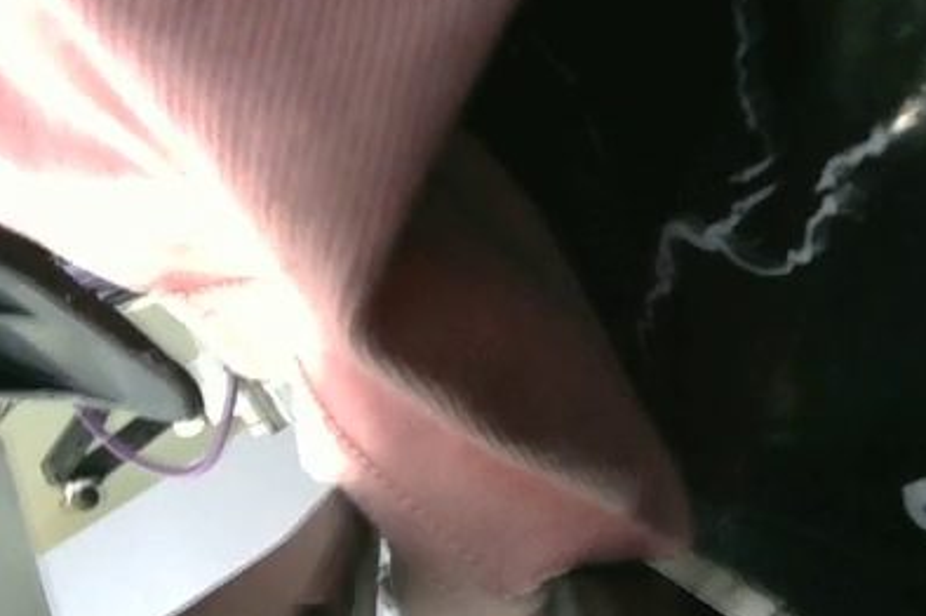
From the fingertips, the distance to the pink cloth @ x=196, y=24 comes to 0.11 m.
